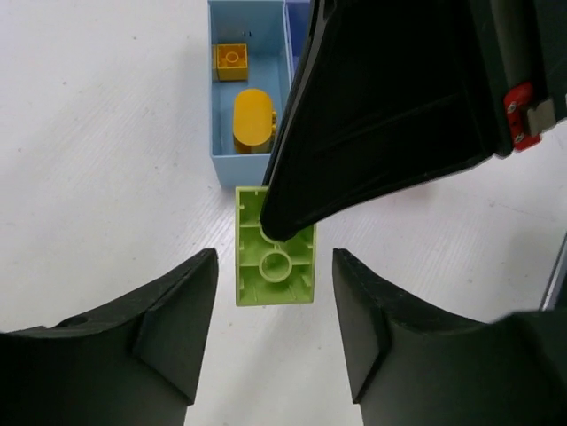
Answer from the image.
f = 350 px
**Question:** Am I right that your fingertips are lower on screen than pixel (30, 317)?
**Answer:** No

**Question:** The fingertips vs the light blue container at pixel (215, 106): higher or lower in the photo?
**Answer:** Lower

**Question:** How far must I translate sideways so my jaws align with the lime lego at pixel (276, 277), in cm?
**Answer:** Right: 0.2 centimeters

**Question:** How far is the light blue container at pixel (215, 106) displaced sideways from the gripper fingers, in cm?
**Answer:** Left: 6.0 centimeters

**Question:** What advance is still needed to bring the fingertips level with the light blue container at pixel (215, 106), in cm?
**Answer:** About 20.7 centimeters

